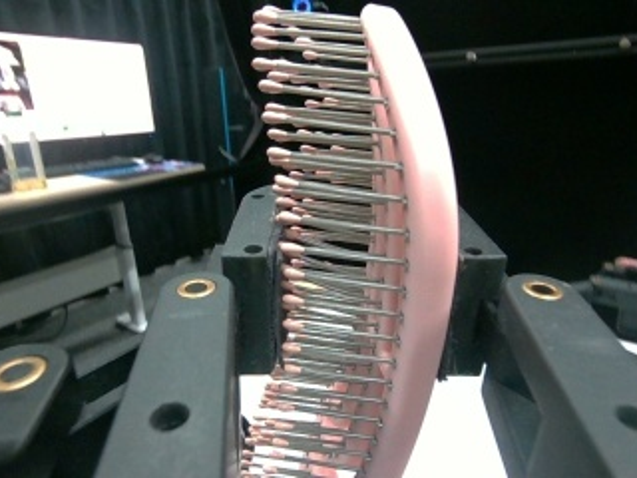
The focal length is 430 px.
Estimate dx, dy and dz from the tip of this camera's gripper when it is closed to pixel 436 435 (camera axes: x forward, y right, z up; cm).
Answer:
(26.8, 9.5, -16.7)

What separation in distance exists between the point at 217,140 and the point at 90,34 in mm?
843

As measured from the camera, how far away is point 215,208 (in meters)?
2.67

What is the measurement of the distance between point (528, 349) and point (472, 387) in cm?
41.4

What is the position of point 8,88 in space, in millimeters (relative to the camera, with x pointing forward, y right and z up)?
(1376, -1005, 488)

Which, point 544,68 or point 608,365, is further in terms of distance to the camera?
point 544,68

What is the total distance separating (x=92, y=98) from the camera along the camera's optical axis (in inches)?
62.10

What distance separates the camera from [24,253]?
172.5cm

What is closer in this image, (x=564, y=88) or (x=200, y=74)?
(x=564, y=88)

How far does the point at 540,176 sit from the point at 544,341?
3.748ft

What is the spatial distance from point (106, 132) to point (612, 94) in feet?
5.30

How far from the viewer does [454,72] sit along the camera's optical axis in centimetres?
113.1

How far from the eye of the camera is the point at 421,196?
0.08 m

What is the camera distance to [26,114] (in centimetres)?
142.8

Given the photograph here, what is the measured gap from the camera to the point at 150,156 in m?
1.62

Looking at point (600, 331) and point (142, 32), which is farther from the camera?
point (142, 32)

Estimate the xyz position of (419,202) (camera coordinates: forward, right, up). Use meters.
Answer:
(0.078, 0.018, 0.007)

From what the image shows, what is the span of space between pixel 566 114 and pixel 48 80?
5.230 ft

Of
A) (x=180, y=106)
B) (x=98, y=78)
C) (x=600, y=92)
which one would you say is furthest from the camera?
(x=180, y=106)

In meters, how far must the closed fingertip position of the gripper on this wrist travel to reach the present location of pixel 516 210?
1.14

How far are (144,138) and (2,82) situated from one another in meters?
0.83

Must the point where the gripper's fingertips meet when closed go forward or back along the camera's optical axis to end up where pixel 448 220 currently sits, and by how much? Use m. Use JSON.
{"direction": "back", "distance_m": 0.035}

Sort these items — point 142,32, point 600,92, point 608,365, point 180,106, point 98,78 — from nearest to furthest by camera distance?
point 608,365 < point 600,92 < point 98,78 < point 142,32 < point 180,106

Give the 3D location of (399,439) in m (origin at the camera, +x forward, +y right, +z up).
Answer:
(0.086, 0.016, -0.040)

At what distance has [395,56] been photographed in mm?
86

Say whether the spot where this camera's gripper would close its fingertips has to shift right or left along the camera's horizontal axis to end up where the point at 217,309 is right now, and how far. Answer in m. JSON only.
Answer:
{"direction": "left", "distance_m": 0.026}

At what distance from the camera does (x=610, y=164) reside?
3.201ft
